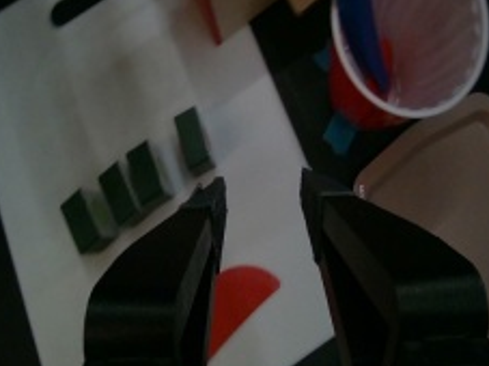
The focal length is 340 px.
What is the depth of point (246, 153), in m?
0.299
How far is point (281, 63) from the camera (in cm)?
31.3
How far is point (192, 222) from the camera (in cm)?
10.3
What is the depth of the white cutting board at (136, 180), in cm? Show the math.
Physical size ~ 26.7 cm
Edges: (3, 217), (294, 138)
Size in the image = sqrt((294 - 3)**2 + (217 - 138)**2) = 302 px
Depth = focal length * physical size / size in the image = 340 * 26.7 / 302 = 30.1 cm
